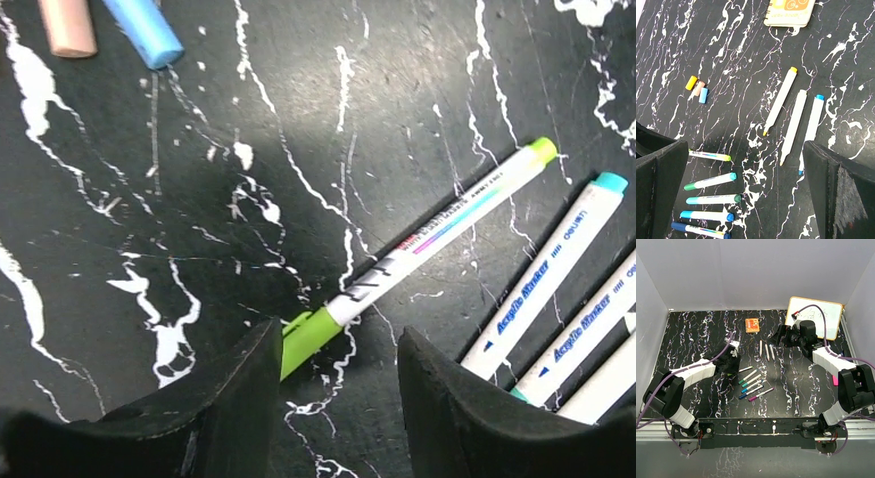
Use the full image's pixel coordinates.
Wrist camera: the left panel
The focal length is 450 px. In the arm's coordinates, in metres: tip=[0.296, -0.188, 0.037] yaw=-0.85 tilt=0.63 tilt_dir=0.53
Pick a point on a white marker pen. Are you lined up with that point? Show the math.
White marker pen: at (442, 227)
Going straight down, the gripper lands at: (333, 318)
Error right in the picture: about 0.039 m
Error up in the picture: about 0.032 m
Picture right, in the arm's axes = (cos(yaw), sin(yaw)) = (cos(-0.85), sin(-0.85)) = (0.660, -0.751)
Picture up, in the arm's axes = (-sin(yaw), cos(yaw)) = (0.751, 0.660)
Move = error right * picture right + error up * picture up = 0.039 * (0.660, -0.751) + 0.032 * (0.751, 0.660) = (0.050, -0.008) m
Goal = tip + move = (0.296, -0.188) + (0.050, -0.008) = (0.346, -0.196) m
Length of the move = sqrt(0.050^2 + (-0.008)^2) = 0.051 m
Lined up (within 0.02 m)? 0.051 >= 0.02, so no
